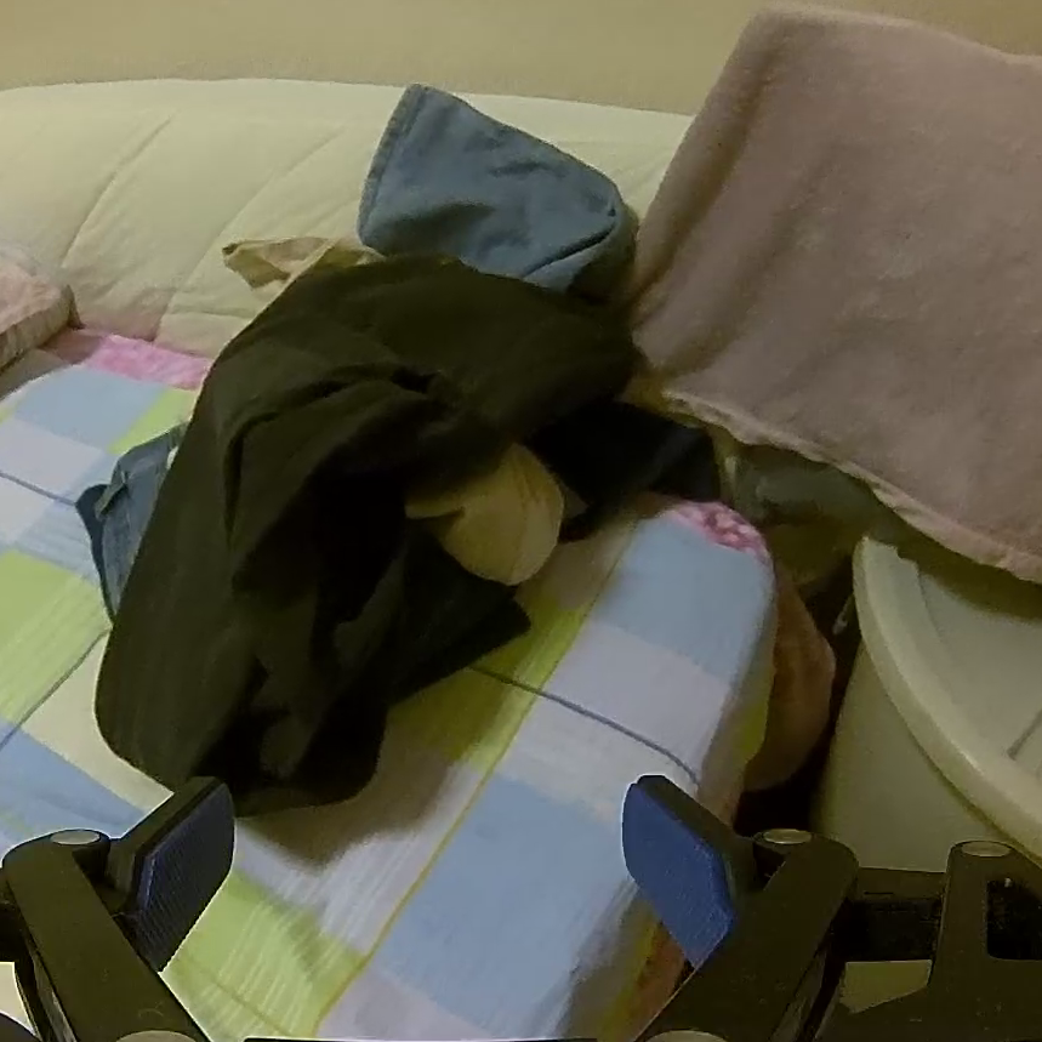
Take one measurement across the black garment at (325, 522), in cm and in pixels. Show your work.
True size ~ 25.2 cm
Edges: (174, 459), (513, 600)
Apparent size = sqrt((513 - 174)**2 + (600 - 459)**2) = 367 px
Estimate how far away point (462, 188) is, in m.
0.686
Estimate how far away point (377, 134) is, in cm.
75.0
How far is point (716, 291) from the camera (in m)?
0.599
